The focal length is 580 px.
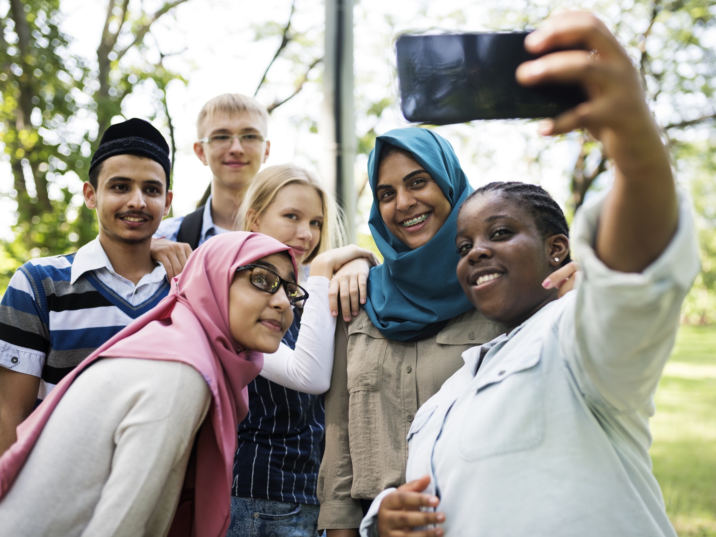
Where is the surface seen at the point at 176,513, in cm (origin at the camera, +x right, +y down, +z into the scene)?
(-60, 81, 192)

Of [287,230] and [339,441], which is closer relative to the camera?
[339,441]

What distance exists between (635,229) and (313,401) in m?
1.77

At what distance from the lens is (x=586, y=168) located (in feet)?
38.9

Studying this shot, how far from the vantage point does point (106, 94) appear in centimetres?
905

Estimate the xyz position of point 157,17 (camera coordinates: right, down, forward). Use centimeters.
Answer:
(-376, -473, 1095)

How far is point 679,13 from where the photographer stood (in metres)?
10.3

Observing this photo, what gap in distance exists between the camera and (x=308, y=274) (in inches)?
119

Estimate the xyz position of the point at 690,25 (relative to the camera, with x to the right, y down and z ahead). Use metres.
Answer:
(5.97, -4.36, 10.29)

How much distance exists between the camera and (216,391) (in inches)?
67.5

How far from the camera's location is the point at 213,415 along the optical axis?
1.76 m

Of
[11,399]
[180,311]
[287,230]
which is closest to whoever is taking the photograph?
[180,311]

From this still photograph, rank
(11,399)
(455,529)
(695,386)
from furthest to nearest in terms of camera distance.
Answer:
(695,386) > (11,399) > (455,529)

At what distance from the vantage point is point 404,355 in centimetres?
226

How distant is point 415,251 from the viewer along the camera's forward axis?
7.63 feet

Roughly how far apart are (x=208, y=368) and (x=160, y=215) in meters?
1.20

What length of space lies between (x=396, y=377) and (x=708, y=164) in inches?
479

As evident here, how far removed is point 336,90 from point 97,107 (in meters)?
4.97

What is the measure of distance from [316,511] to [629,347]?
5.37ft

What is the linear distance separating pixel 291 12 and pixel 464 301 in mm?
10693

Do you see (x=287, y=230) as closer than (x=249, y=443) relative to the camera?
No

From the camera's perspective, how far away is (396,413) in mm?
2170
